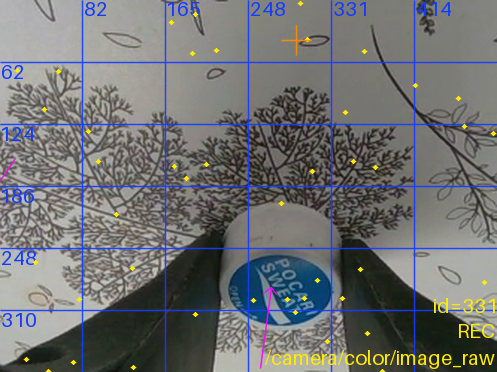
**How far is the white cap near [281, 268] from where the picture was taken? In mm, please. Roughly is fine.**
135

